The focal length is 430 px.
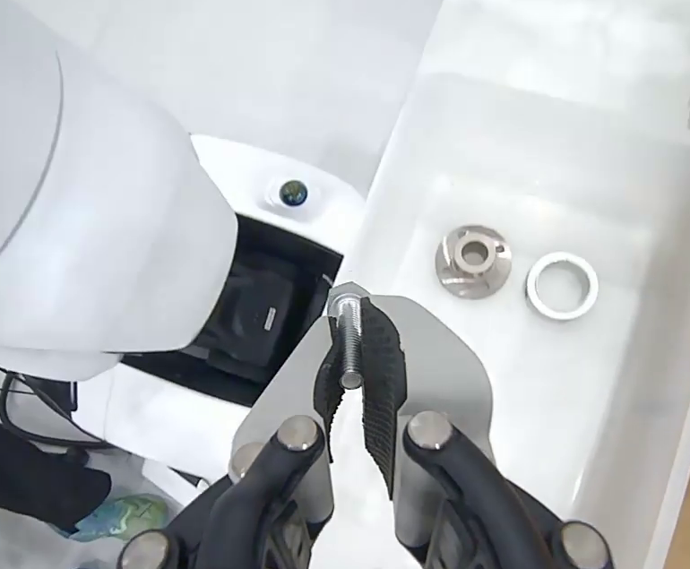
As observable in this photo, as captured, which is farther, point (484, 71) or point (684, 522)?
point (484, 71)

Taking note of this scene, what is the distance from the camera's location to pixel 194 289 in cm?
37.2

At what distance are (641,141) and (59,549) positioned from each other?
140.3cm

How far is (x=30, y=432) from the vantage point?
3.740 feet

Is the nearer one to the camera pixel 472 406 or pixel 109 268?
pixel 472 406

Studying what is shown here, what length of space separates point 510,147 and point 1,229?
1.018 ft

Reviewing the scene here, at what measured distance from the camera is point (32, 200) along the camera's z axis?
0.800 ft

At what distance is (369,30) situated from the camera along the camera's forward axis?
119.1 cm

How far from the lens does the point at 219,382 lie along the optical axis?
0.750 metres

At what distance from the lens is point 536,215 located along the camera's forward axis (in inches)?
12.74

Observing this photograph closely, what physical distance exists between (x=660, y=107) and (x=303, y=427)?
386 millimetres

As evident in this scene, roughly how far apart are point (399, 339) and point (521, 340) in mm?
225

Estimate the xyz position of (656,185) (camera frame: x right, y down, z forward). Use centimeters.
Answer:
(20.7, -6.7, 27.4)

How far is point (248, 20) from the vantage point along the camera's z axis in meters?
1.325

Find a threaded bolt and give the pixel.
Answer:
(349,345)

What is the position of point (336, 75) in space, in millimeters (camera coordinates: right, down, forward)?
(-31, -541, 1185)

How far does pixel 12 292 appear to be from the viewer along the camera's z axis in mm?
254

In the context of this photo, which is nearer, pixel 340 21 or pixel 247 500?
pixel 247 500
